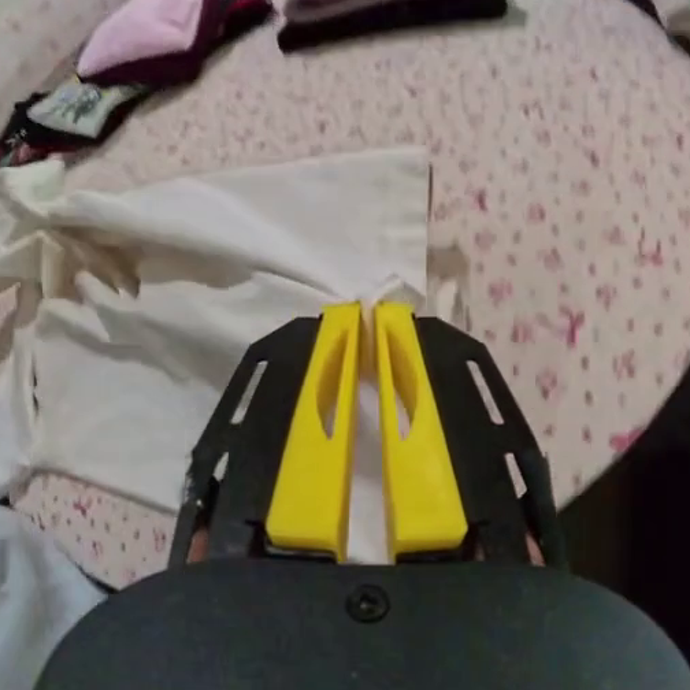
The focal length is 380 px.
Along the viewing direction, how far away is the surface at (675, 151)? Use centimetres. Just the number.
25.0
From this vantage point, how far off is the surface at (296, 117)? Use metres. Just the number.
0.436
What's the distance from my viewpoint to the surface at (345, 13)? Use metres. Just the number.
0.455
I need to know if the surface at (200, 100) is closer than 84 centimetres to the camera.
Yep
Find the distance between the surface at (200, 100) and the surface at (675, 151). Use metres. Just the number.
0.696
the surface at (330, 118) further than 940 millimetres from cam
Nope
